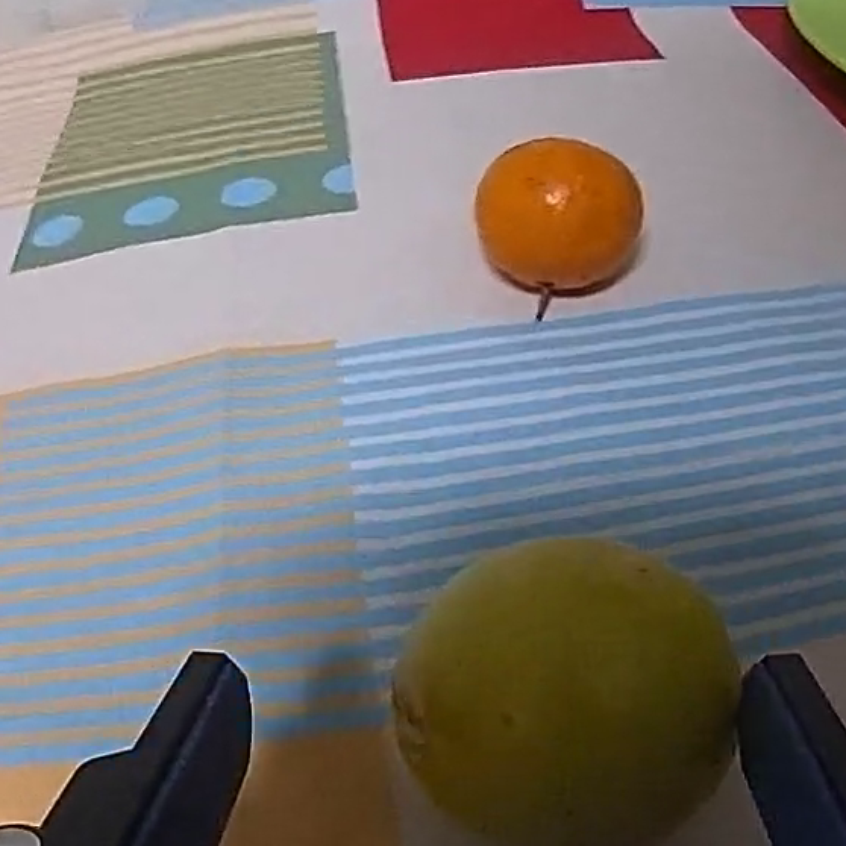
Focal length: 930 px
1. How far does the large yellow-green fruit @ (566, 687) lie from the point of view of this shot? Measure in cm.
approx. 10.6 cm
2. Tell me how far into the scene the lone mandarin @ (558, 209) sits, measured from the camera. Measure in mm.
approx. 210 mm
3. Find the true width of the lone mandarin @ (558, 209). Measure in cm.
approx. 4.1 cm
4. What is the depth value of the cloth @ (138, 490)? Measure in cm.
approx. 19.1 cm
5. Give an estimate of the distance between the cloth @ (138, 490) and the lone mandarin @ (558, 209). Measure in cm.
approx. 11.3 cm
